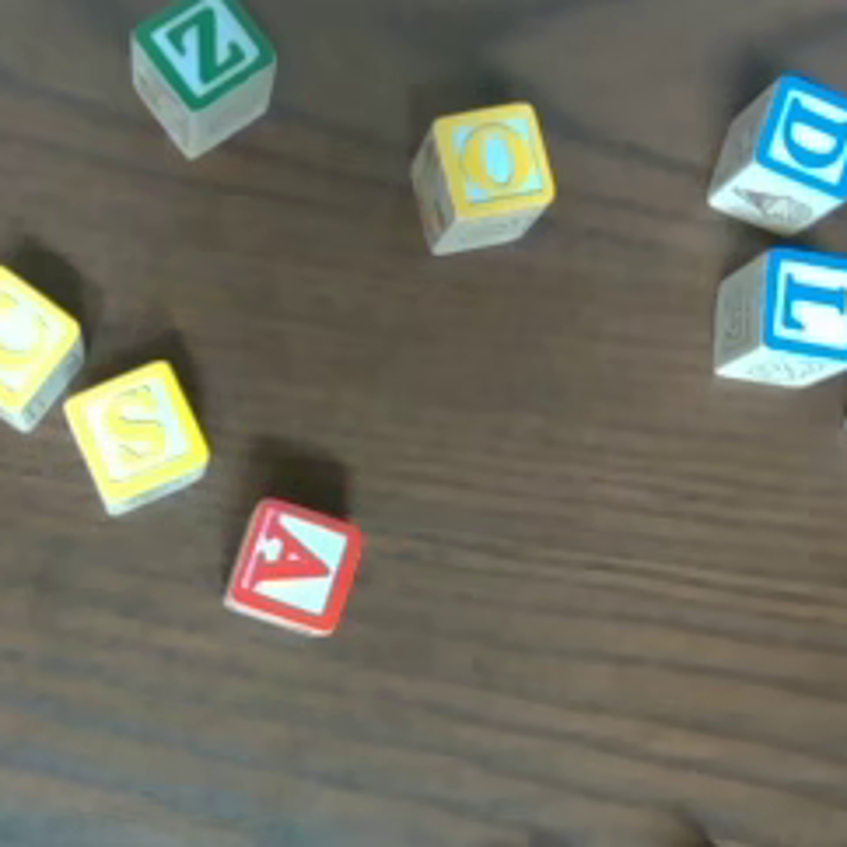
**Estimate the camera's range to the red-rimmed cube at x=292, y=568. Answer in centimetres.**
29.8 centimetres

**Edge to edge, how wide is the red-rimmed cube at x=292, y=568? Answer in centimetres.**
3.0 centimetres

